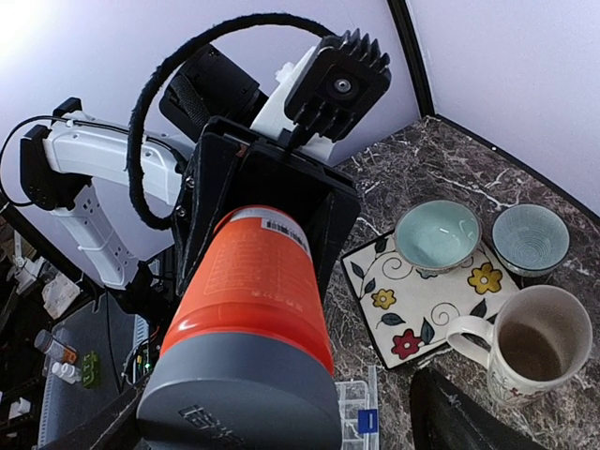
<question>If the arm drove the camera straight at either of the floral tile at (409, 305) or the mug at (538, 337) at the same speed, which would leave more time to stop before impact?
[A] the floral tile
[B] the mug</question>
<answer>A</answer>
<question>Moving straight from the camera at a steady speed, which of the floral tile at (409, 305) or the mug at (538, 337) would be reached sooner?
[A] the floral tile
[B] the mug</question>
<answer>B</answer>
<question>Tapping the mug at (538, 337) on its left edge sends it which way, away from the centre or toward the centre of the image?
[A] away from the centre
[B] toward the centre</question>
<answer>A</answer>
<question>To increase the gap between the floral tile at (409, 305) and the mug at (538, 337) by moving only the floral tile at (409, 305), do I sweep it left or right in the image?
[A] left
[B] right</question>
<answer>A</answer>
